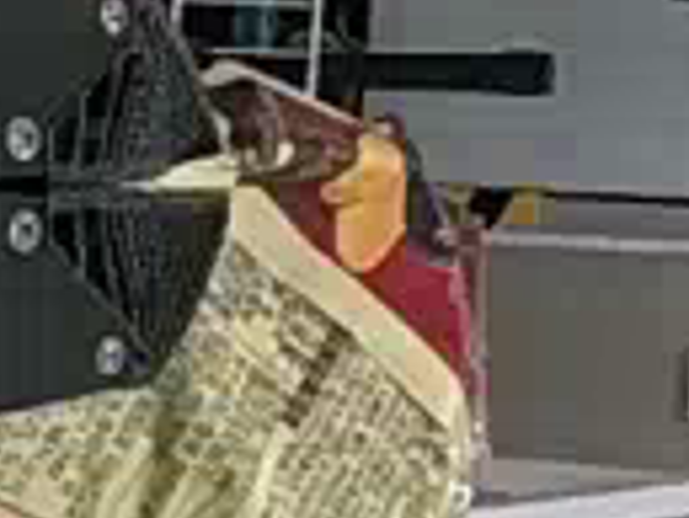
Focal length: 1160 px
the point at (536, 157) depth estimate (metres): 2.31
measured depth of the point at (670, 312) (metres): 2.17
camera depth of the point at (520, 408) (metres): 2.30
